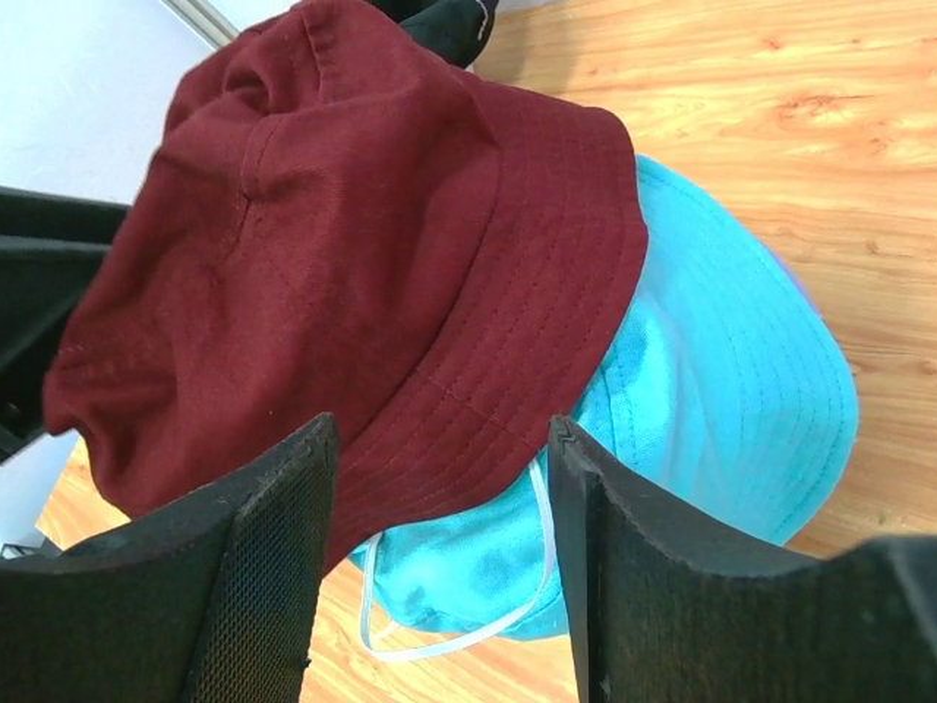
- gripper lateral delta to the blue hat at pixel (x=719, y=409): 92 mm right
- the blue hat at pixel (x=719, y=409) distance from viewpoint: 215 mm
